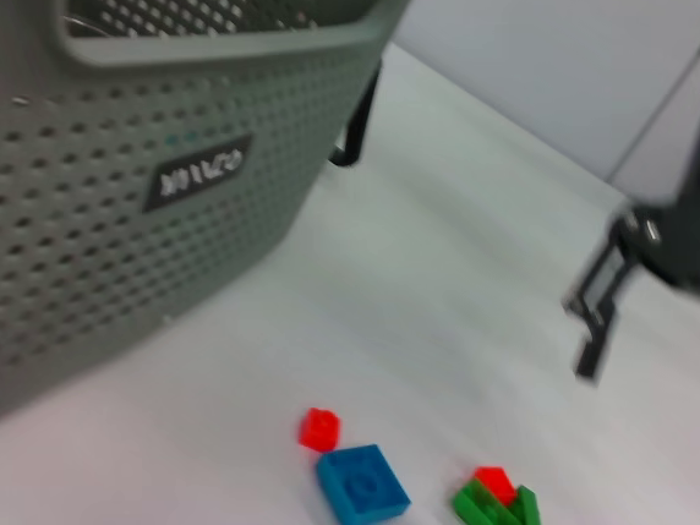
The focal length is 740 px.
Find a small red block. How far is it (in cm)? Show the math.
Pixel: (318, 433)
Endpoints: (316, 449), (323, 410)
Apparent span = sqrt((323 - 316)**2 + (449 - 410)**2) = 40 px
True span ~ 1.7 cm
Depth = focal length * true span / apparent span = 740 * 1.7 / 40 = 31.4 cm
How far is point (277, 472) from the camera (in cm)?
31.4
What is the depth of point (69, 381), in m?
0.301
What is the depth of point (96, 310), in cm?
27.4
